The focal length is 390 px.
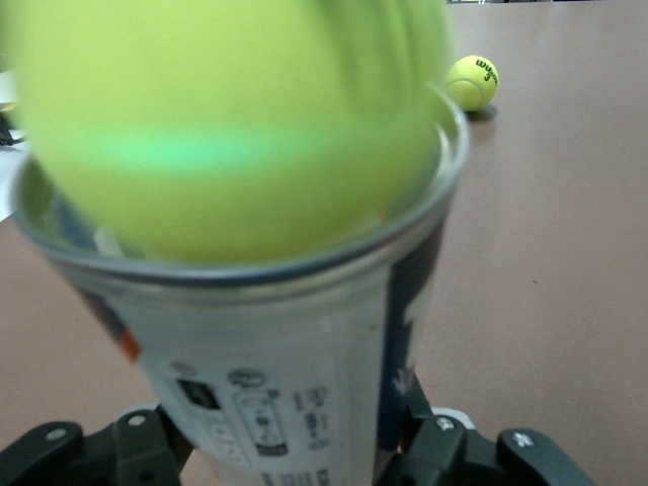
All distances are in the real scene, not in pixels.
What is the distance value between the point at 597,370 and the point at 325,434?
23.7cm

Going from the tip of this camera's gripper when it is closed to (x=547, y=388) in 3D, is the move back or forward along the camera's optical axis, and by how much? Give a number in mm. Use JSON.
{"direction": "forward", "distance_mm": 85}

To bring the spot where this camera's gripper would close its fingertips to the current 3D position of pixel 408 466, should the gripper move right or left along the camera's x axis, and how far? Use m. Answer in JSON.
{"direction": "right", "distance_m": 0.028}

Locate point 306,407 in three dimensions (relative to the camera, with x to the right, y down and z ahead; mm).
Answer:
(-5, 38, 92)

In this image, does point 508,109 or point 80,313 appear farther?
point 508,109

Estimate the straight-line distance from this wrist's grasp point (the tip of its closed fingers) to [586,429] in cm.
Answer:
18.1

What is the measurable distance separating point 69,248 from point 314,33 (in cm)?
7.7

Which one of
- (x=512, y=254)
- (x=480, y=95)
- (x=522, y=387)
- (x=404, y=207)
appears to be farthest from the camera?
(x=480, y=95)

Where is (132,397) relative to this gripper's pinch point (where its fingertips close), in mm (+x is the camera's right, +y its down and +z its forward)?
(-127, 43, 110)

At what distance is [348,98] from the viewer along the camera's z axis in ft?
0.384

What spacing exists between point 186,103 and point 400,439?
0.390ft

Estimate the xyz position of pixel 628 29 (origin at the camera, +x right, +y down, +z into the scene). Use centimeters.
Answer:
(54.5, -39.4, 70.7)

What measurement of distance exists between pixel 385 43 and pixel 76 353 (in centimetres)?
32.3

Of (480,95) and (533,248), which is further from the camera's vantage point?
(480,95)

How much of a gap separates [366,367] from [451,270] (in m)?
0.260

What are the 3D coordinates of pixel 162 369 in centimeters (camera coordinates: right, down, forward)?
(-3.6, 2.7, 8.6)

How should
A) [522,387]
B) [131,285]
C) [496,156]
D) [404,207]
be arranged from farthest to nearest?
[496,156]
[522,387]
[404,207]
[131,285]

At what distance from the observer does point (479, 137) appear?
0.487 m

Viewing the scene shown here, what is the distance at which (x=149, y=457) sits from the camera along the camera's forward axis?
0.293 feet

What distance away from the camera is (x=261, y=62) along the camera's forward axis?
89mm

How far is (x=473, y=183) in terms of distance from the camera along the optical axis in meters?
0.417

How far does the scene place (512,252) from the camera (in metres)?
0.338

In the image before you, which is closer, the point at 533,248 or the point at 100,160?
the point at 100,160

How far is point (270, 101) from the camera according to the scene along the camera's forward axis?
0.312 feet

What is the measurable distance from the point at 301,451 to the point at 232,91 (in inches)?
3.57

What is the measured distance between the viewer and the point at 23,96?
0.093m

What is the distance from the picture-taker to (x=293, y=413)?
9.2cm
